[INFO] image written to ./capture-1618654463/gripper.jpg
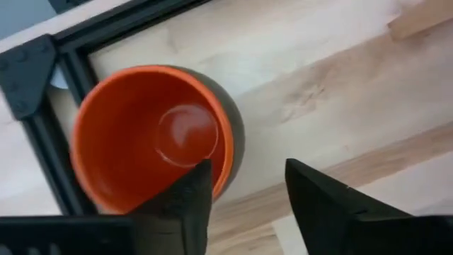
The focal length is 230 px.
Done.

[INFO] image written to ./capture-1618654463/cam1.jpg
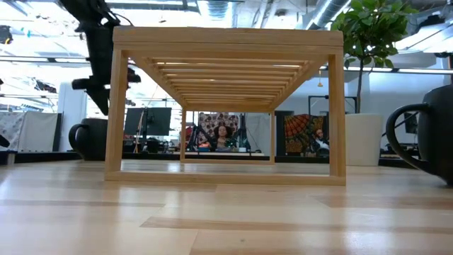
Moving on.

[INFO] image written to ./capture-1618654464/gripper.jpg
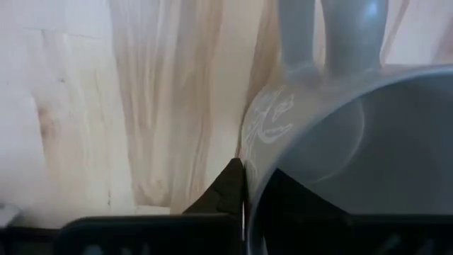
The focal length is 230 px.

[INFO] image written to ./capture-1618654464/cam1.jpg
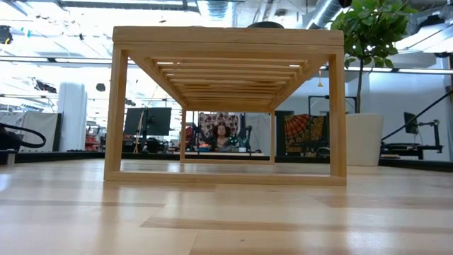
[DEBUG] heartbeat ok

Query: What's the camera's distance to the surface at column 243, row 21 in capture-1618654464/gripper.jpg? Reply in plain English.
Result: Approximately 12.7 cm.
